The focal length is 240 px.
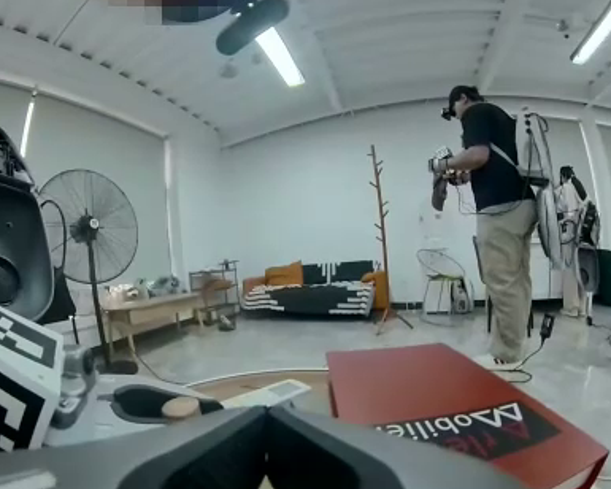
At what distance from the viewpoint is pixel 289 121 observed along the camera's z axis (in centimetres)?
333.2

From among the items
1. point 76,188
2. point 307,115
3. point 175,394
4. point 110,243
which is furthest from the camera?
point 307,115

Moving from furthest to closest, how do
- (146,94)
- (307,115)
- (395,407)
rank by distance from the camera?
(307,115) > (146,94) > (395,407)

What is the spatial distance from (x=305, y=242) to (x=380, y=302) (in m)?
1.31

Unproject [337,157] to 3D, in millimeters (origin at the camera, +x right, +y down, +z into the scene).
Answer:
(435, -1163, 3253)

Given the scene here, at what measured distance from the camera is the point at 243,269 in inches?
137.85

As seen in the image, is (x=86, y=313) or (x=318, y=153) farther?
(x=318, y=153)

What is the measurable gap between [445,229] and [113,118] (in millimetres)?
3952

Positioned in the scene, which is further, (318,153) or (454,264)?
(318,153)

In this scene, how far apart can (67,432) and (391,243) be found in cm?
316.0

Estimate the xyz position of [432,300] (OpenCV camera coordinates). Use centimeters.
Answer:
(141.9, 57.3, 250.0)

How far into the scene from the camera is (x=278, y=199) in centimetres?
344.6

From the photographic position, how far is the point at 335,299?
8.128ft

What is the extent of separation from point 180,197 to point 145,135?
3.049 ft

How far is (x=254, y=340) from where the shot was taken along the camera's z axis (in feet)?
6.49

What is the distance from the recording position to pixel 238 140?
3569 millimetres

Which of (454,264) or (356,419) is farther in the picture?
(454,264)

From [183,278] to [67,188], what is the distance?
6.057 ft

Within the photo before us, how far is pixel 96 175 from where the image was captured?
4.121 ft

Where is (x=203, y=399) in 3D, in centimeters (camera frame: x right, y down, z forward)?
(-7.7, 11.9, 14.9)

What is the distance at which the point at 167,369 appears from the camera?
4.398ft

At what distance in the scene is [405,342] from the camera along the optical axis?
1.73 meters

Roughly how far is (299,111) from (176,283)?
9.249 ft
